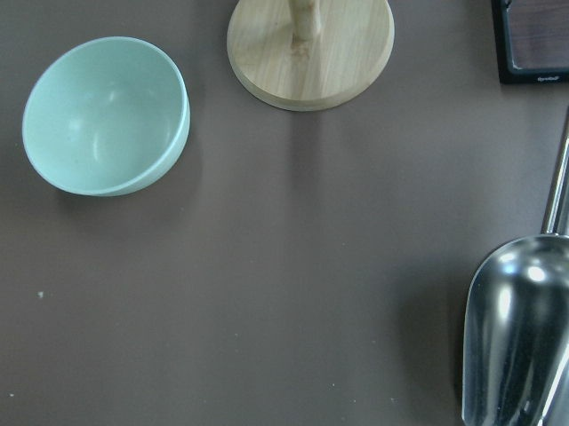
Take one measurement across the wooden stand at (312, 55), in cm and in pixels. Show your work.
Actual size ≈ 14.2 cm
Opposite edges: (228, 55), (389, 55)
Size in pixels = 389 − 228 = 161 px
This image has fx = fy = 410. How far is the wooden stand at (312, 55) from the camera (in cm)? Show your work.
Distance = focal length × actual size ÷ size in pixels = 410 × 14.2 ÷ 161 = 36.2 cm
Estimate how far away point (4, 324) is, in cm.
34.9
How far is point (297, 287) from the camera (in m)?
0.33
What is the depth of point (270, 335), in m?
0.32
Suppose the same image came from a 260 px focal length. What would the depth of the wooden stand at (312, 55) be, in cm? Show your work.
Distance = focal length × actual size ÷ size in pixels = 260 × 14.2 ÷ 161 = 22.9 cm
